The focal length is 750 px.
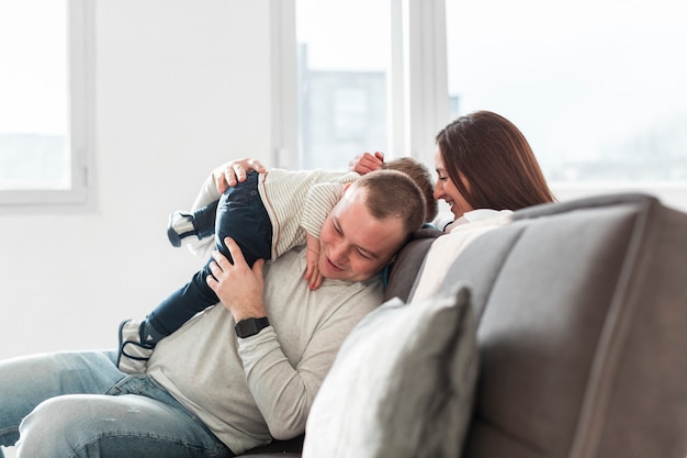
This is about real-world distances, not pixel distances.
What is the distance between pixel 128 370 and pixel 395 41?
2249 millimetres

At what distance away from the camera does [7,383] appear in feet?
5.73

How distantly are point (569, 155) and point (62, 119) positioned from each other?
2.38 meters

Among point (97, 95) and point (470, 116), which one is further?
point (97, 95)

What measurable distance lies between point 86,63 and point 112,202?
0.59 m

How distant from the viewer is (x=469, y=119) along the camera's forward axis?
6.49 ft

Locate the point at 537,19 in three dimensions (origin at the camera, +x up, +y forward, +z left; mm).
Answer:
(1024, 3650, -946)

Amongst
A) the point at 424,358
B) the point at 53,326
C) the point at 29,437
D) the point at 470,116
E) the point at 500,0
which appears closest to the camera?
the point at 424,358

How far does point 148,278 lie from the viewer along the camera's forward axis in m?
3.14

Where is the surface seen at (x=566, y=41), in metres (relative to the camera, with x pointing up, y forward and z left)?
(0.93, 3.70, -1.11)

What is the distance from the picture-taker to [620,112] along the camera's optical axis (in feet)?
12.3

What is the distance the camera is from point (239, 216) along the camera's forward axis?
1729 millimetres

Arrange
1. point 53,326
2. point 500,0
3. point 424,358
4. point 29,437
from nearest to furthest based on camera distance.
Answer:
point 424,358 < point 29,437 < point 53,326 < point 500,0

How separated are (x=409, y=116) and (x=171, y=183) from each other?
1.12m

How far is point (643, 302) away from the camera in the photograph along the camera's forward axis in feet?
2.73

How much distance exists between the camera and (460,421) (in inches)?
35.1

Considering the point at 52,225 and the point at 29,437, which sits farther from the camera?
the point at 52,225

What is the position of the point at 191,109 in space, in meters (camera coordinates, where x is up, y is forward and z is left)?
(0.51, 3.19, 0.65)

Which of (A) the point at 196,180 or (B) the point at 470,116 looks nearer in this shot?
(B) the point at 470,116

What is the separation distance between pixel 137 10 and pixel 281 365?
214cm

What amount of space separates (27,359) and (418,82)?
2206 mm

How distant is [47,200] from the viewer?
10.1 feet

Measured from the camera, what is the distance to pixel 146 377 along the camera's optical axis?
1751 millimetres
